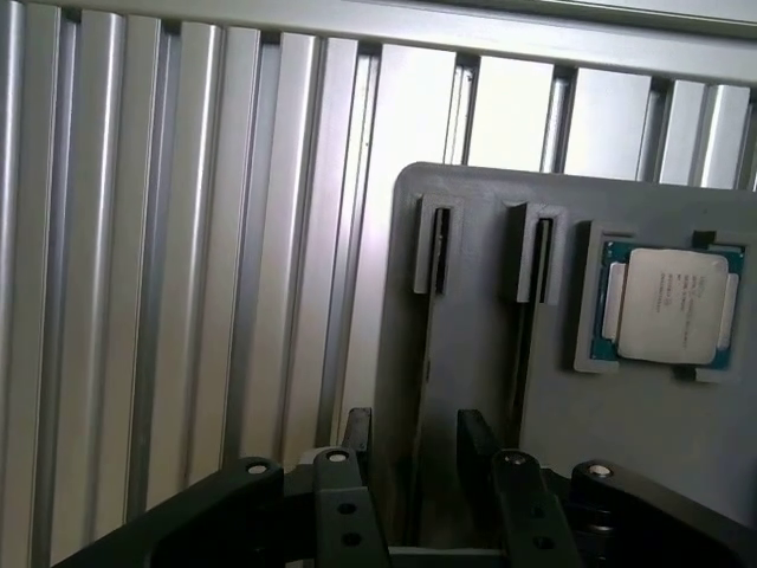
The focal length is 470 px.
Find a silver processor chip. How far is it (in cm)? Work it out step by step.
Location: (674, 298)
Edge pixels: (667, 362), (678, 250)
Size in the image = √((678 − 667)² + (362 − 250)²) = 113 px
Real size ≈ 4.2 cm
Depth = focal length × real size ÷ size in the image = 470 × 4.2 ÷ 113 = 17.5 cm
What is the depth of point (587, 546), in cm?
9.7
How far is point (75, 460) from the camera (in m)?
0.20
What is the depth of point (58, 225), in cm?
19.2
